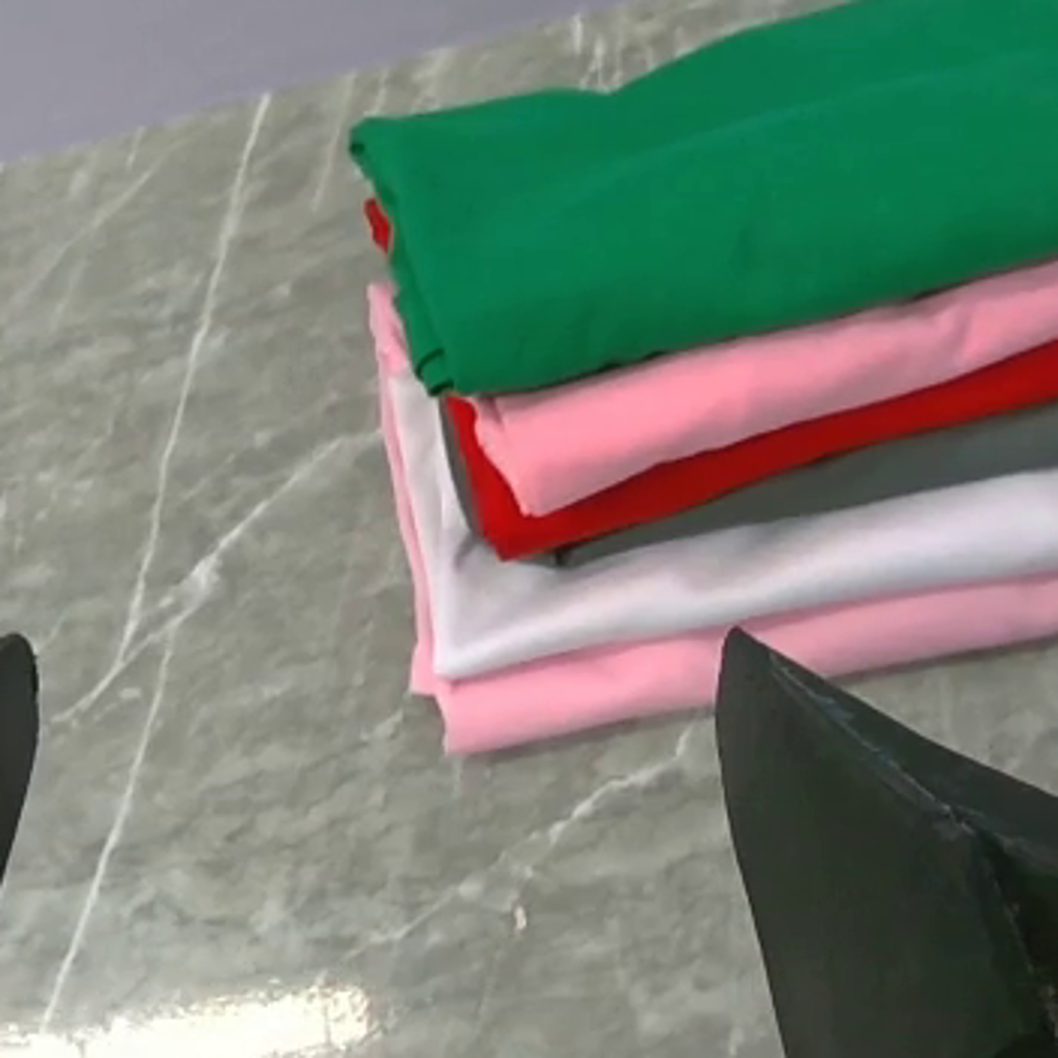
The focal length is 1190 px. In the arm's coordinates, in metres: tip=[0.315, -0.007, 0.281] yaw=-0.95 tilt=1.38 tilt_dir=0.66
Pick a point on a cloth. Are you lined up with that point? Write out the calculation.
Cloth: pixel (978, 121)
Where the gripper would land, going straight down: (593, 976)
Offset right in the picture ≈ 0.145 m
Offset up in the picture ≈ 0.225 m
Picture right, in the arm's axes = (cos(yaw), sin(yaw)) = (cos(-0.95), sin(-0.95)) = (0.582, -0.813)
Picture up, in the arm's axes = (-sin(yaw), cos(yaw)) = (0.813, 0.582)
Move = offset right × picture right + offset up × picture up = 0.145 × (0.582, -0.813) + 0.225 × (0.813, 0.582) = (0.267, 0.013) m
New position = tip + move = (0.315, -0.007) + (0.267, 0.013) = (0.582, 0.006) m
Length of the move = √(0.267² + 0.013²) = 0.267 m
Lined up (within 0.02 m)? 0.267 ≥ 0.02, so no
